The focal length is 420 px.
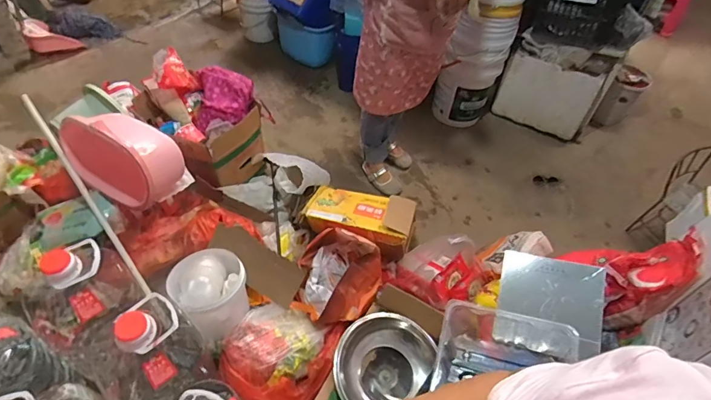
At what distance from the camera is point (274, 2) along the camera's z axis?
2.08 metres

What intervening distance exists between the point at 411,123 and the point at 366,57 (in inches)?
24.82

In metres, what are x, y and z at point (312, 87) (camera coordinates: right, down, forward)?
(-0.220, -0.580, 2.161)

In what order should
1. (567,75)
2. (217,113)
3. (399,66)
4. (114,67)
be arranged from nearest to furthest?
(399,66) → (217,113) → (567,75) → (114,67)

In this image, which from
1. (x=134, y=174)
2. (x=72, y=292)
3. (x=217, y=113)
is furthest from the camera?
(x=217, y=113)

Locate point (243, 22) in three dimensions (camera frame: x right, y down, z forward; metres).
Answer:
(-0.612, -0.970, 2.278)

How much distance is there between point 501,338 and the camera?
1109 mm

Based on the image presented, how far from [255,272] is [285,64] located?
1.28 meters

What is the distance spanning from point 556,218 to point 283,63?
154.5 cm

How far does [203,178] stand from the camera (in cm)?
150.3

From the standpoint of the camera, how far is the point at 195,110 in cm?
161.6

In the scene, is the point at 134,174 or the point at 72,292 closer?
the point at 72,292

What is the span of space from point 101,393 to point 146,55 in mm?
1715

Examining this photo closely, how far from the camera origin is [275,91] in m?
2.12

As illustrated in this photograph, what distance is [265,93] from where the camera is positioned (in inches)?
82.76

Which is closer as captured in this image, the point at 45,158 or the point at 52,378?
the point at 52,378

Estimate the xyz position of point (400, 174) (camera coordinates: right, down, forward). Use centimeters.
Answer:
(19.4, -11.1, 182.7)

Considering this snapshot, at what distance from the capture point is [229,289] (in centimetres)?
125.1

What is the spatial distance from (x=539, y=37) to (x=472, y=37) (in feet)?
1.04

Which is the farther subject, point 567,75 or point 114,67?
point 114,67

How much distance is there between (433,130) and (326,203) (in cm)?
77.2

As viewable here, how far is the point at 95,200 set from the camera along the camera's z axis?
1.35m

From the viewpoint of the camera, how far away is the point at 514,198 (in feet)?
6.13
